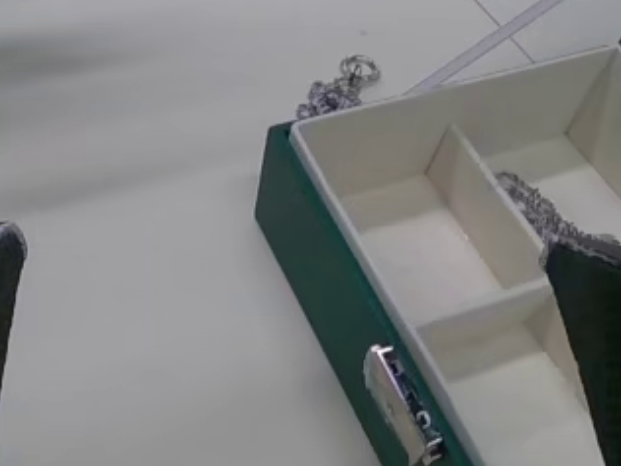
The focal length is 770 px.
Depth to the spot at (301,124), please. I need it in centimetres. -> around 28.5 centimetres
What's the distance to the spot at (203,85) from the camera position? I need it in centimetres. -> around 37.1 centimetres
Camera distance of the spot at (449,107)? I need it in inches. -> around 12.5 inches
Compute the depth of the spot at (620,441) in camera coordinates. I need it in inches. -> around 3.6 inches
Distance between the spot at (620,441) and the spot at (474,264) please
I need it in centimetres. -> around 24.0 centimetres
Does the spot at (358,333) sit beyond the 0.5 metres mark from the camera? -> no
